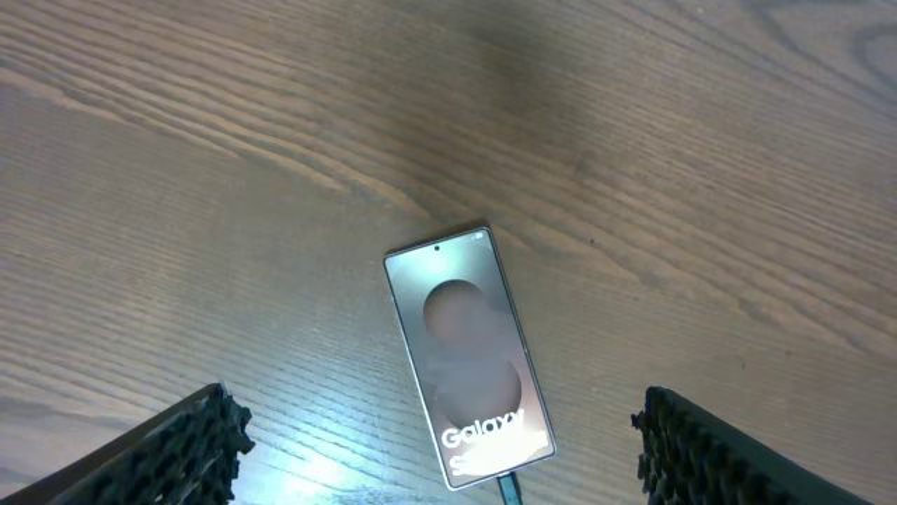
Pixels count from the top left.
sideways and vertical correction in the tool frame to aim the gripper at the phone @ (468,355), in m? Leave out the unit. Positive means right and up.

(0.01, -0.13)

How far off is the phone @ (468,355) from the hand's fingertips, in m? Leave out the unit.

0.22

